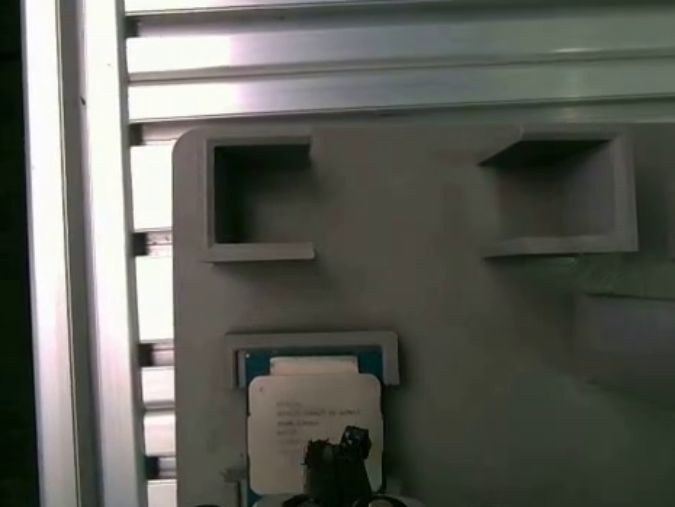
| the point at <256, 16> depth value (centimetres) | 21.0 |
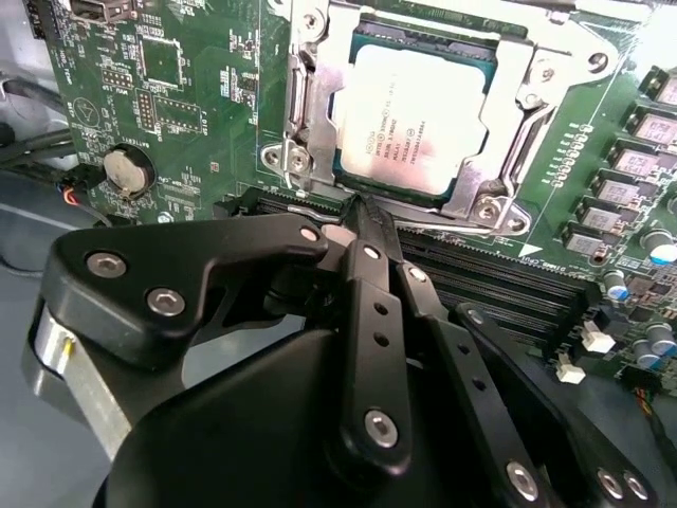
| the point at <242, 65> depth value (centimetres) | 14.5 |
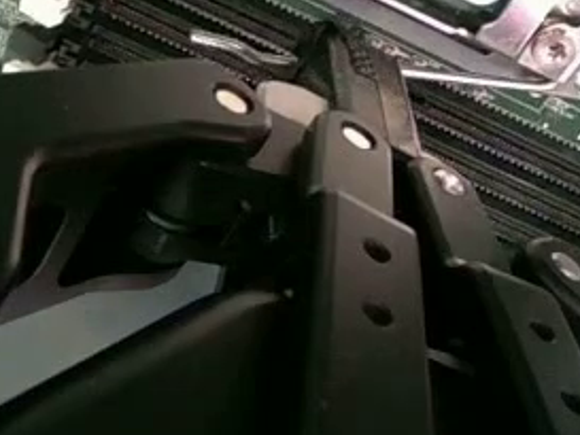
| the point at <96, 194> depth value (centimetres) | 10.0 |
